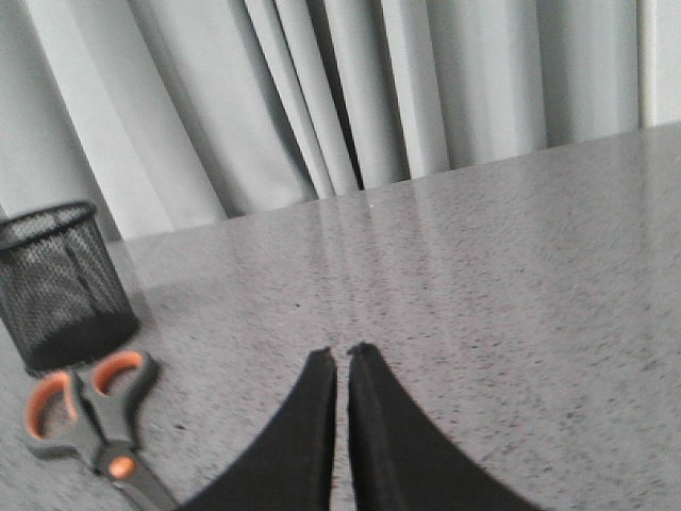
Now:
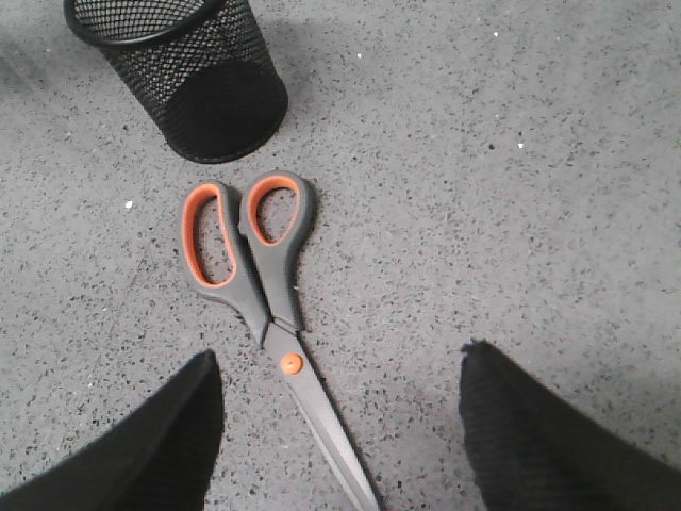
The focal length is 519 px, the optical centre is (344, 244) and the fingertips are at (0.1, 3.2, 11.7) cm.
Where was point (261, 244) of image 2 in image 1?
[101, 397]
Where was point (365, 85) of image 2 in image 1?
[203, 302]
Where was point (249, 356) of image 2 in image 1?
[81, 487]
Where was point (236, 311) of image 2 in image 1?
[71, 450]
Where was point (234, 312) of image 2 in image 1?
[69, 459]
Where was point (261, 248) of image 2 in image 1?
[100, 399]
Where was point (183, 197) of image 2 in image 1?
[32, 388]
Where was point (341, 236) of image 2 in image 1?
[178, 382]
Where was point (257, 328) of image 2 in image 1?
[90, 453]
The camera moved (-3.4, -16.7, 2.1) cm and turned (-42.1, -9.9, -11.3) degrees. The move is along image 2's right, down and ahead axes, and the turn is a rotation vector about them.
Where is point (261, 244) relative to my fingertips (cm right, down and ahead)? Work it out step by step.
In image 1: (101, 397)
Lens distortion: small
Corrected for the turn = (101, 397) rotated by (42.1, 9.9, 11.3) degrees = (203, -47)
Shift in y = -47 - 244 = -291 px
Pixels from centre = -47 - 244 = -291 px
Depth = (focal length · move down - pixels from centre · move ahead) / shift = (519 · (-16.7) - (-291) · 2.1) / (-291) = (-8667.3 - (-611.1)) / (-291) = -8056.2 / (-291) = 27.7 cm
Right of the camera = (x - centre x) · depth / focal length = (261 - 344) · 27.7 / 519 = -4.4 cm
Down from the camera = (y - centre y) · depth / focal length = (244 - 244) · 27.7 / 519 = 0.0 cm
From the fingertips = (right, down, depth) - fingertips = (-4.4, 0.0, 27.7) - (0.1, 3.2, 11.7) = (-4.5, -3.2, 16.0) cm
Between the fingers? no
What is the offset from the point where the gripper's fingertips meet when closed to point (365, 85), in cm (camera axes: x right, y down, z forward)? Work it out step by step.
In image 1: (203, 302)
Lens distortion: small
Corrected for the turn = (203, 302) rotated by (42.1, 9.9, 11.3) degrees = (312, -151)
Shift in y = -151 - 85 = -236 px
Pixels from centre = -151 - 244 = -395 px
Depth = (focal length · move down - pixels from centre · move ahead) / shift = (519 · (-16.7) - (-395) · 2.1) / (-236) = (-8667.3 - (-829.5)) / (-236) = -7837.8 / (-236) = 33.2 cm
Right of the camera = (x - centre x) · depth / focal length = (365 - 344) · 33.2 / 519 = 1.3 cm
Down from the camera = (y - centre y) · depth / focal length = (85 - 244) · 33.2 / 519 = -10.2 cm
From the fingertips = (right, down, depth) - fingertips = (1.3, -10.2, 33.2) - (0.1, 3.2, 11.7) = (1.2, -13.4, 21.5) cm
Between the fingers? no
